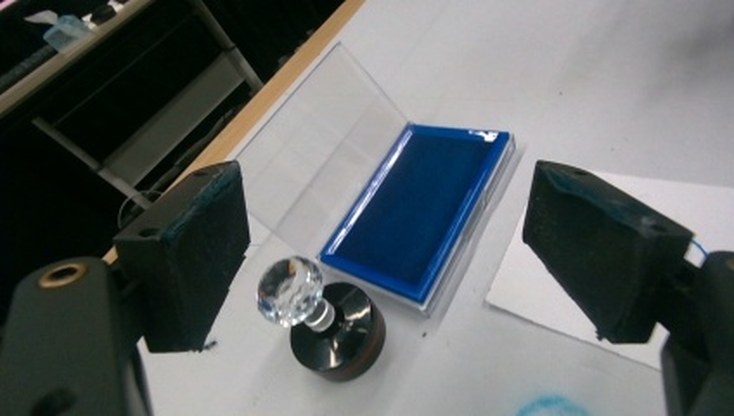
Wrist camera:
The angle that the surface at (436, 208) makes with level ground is 1 deg.
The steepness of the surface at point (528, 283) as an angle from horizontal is 2 deg.
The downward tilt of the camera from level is 45 deg.
